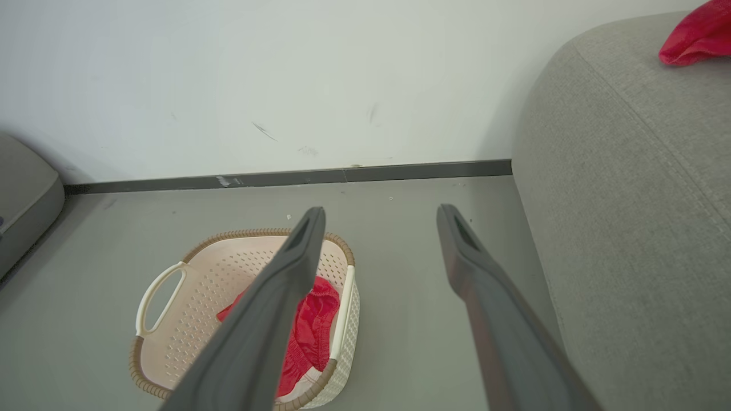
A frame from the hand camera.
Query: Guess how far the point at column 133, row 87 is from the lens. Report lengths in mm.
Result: 574 millimetres
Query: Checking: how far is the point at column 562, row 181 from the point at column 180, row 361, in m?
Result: 0.550 metres
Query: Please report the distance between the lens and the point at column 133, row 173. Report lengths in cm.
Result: 80.8 centimetres
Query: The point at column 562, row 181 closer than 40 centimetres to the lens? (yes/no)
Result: Yes
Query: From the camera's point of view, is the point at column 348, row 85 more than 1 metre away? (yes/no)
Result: No
